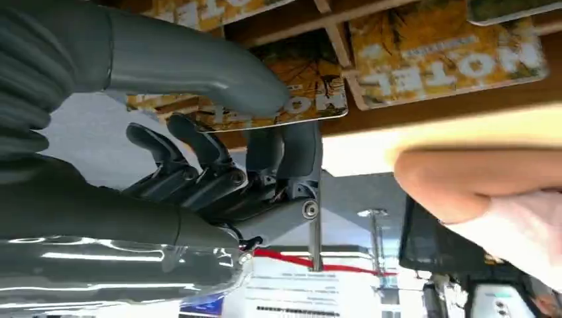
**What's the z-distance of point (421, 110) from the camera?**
approx. 12.9 centimeters

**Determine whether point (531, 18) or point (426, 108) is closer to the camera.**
point (531, 18)

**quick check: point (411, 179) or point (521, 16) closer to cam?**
point (521, 16)

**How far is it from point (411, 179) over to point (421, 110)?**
approx. 26.1 centimeters

